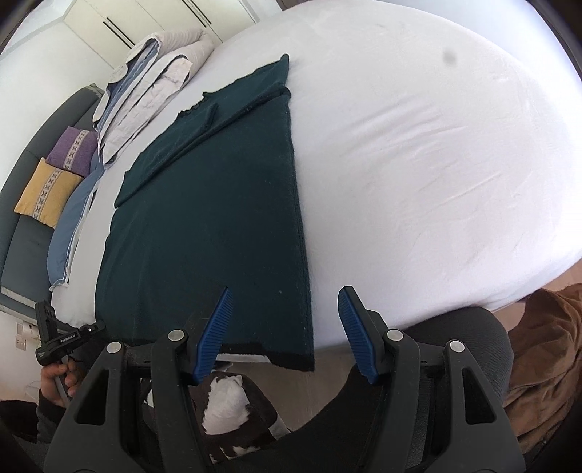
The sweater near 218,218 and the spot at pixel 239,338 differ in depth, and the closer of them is the spot at pixel 239,338.
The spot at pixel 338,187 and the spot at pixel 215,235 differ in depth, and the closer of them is the spot at pixel 338,187.
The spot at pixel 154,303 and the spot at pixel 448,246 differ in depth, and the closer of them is the spot at pixel 448,246.
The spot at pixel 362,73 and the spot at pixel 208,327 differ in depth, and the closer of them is the spot at pixel 208,327.
